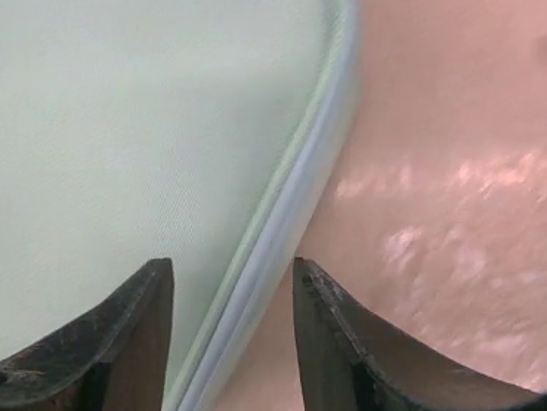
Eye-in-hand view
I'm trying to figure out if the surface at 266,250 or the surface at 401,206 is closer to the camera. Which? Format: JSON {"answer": "surface at 266,250"}
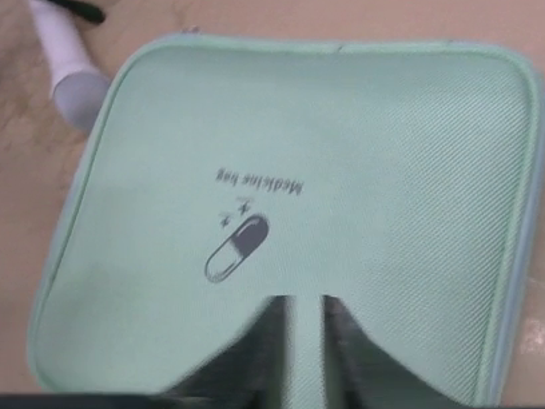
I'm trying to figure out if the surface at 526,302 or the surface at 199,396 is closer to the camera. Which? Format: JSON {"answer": "surface at 199,396"}
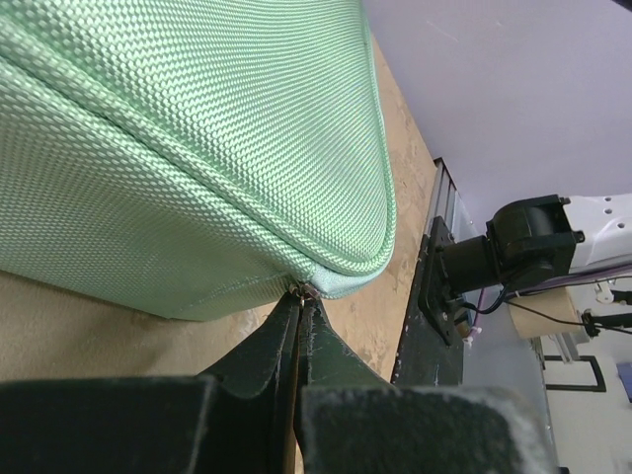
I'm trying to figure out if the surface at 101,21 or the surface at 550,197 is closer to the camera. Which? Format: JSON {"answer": "surface at 101,21"}
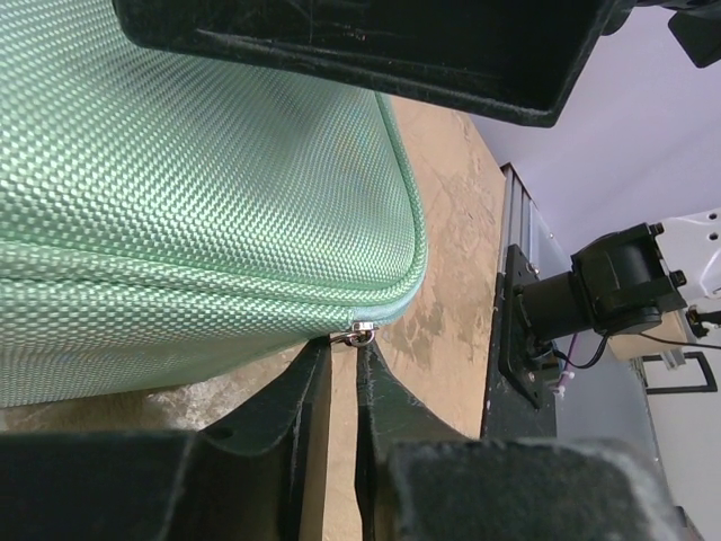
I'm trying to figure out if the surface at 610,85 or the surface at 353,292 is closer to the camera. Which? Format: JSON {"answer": "surface at 353,292"}
